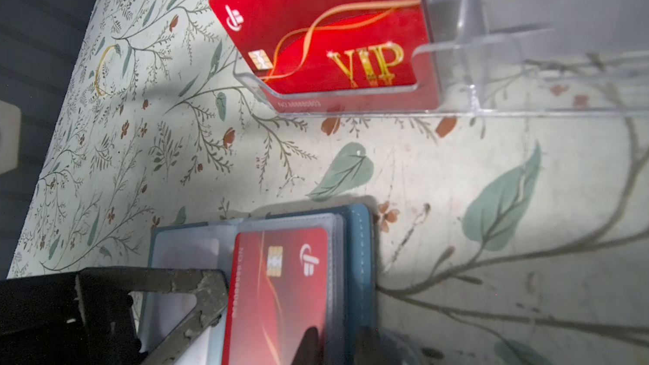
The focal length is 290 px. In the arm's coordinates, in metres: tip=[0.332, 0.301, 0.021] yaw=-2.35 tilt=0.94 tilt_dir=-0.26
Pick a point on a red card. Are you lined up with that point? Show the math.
Red card: at (273, 308)
Going straight down, the gripper lands at: (339, 344)
Offset right in the picture ≈ -0.028 m
Offset up in the picture ≈ 0.009 m
Picture right, in the arm's axes = (cos(yaw), sin(yaw)) = (cos(-2.35), sin(-2.35)) = (-0.703, -0.711)
Picture up, in the arm's axes = (-sin(yaw), cos(yaw)) = (0.711, -0.703)
Move = offset right × picture right + offset up × picture up = -0.028 × (-0.703, -0.711) + 0.009 × (0.711, -0.703) = (0.026, 0.014) m
New position = tip + move = (0.332, 0.301) + (0.026, 0.014) = (0.358, 0.315) m
Distance to move = √(0.026² + 0.014²) = 0.030 m
Lined up (within 0.02 m)? 0.030 ≥ 0.02, so no
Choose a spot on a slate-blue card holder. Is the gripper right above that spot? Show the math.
Slate-blue card holder: at (356, 266)
Going straight down, the gripper lands at: (339, 344)
Offset right in the picture ≈ 0.004 m
Offset up in the picture ≈ 0.023 m
Picture right, in the arm's axes = (cos(yaw), sin(yaw)) = (cos(-2.35), sin(-2.35)) = (-0.703, -0.711)
Picture up, in the arm's axes = (-sin(yaw), cos(yaw)) = (0.711, -0.703)
Move = offset right × picture right + offset up × picture up = 0.004 × (-0.703, -0.711) + 0.023 × (0.711, -0.703) = (0.014, -0.019) m
New position = tip + move = (0.332, 0.301) + (0.014, -0.019) = (0.346, 0.282) m
Distance to move = √(0.014² + (-0.019)²) = 0.024 m
Lined up (within 0.02 m)? 0.024 ≥ 0.02, so no
